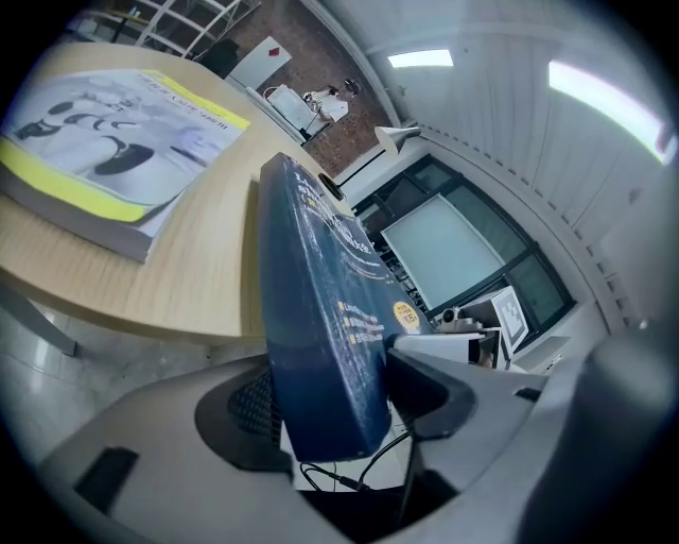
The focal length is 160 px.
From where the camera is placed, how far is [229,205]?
0.377 feet

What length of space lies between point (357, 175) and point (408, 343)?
12.602 ft

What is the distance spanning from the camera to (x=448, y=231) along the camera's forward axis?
2.160 m

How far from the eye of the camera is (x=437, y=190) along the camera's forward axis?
2343mm

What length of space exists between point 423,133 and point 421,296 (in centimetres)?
322.9

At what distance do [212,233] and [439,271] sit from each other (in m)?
2.545

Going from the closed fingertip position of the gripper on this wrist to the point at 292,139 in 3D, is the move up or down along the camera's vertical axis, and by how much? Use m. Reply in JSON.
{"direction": "up", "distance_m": 0.711}

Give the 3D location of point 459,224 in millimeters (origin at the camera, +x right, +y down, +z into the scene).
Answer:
(1855, -739, 2064)

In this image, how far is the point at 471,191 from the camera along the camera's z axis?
83.52 inches

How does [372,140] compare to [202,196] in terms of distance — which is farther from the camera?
[372,140]

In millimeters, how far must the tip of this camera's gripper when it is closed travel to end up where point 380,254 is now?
2845

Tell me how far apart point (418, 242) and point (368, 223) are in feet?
3.820

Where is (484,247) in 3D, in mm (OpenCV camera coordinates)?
(2047, -365, 1788)

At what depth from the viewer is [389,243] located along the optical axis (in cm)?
271.4

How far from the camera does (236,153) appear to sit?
0.162 meters

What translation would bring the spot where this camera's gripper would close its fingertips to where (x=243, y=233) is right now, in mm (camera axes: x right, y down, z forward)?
(-84, -85, 6)

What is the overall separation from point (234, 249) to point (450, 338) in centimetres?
18.9

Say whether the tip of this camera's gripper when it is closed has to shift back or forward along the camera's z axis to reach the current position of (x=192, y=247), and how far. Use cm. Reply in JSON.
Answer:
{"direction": "back", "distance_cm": 3.6}

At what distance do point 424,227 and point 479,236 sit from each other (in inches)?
33.27

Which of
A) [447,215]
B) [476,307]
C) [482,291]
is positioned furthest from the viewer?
[447,215]

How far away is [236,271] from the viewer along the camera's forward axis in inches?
3.76

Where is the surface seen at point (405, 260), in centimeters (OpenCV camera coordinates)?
(108.1, -19.5, 246.9)

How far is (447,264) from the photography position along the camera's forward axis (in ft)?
6.778

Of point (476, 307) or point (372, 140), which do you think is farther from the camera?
point (372, 140)

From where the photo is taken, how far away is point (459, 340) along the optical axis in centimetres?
11.7

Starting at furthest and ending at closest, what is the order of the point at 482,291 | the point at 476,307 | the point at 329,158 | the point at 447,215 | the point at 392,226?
the point at 329,158 > the point at 392,226 > the point at 447,215 > the point at 482,291 > the point at 476,307

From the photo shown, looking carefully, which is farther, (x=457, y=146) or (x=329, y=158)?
(x=329, y=158)
